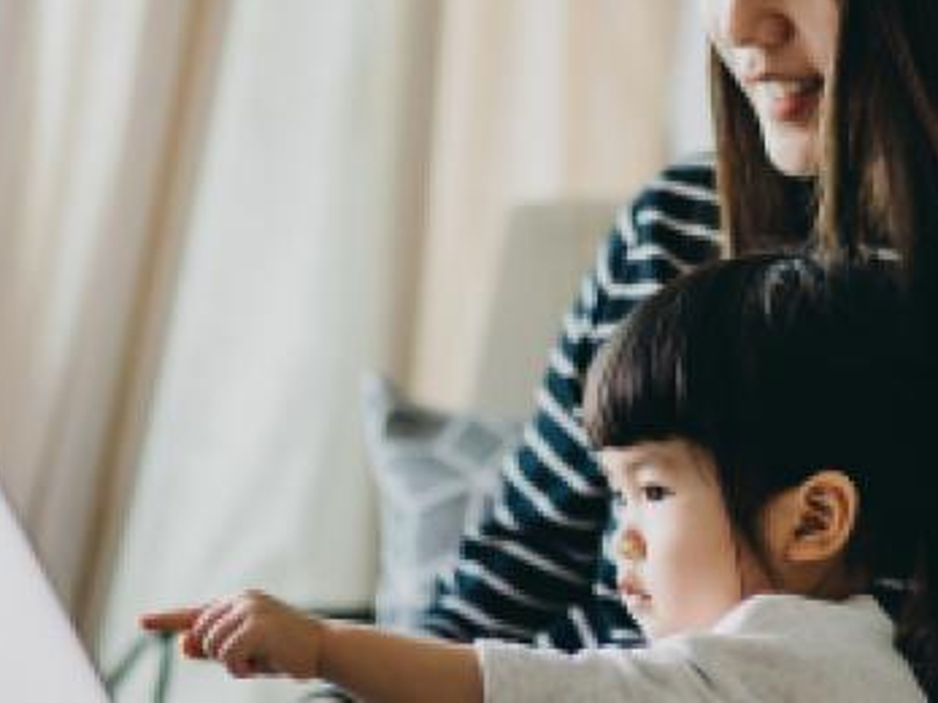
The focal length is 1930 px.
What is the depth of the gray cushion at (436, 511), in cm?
190.6
